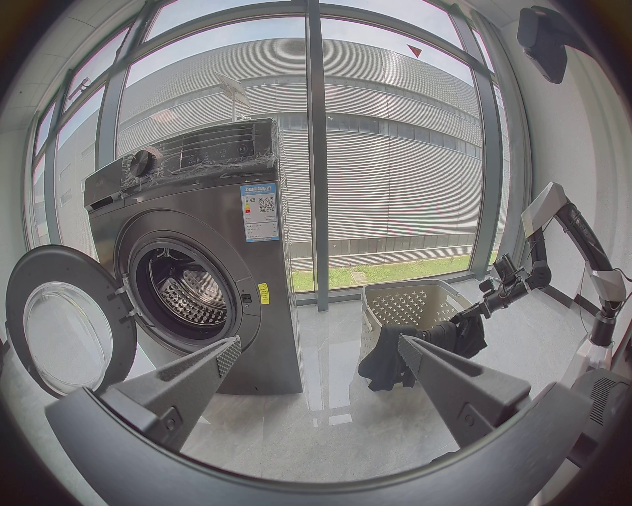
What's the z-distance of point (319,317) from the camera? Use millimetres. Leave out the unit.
987
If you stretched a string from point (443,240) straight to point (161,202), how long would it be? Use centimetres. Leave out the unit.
161.5
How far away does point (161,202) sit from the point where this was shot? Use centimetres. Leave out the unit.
27.5
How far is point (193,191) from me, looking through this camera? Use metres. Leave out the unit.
0.279
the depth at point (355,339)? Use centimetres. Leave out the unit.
80.6
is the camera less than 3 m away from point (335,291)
yes
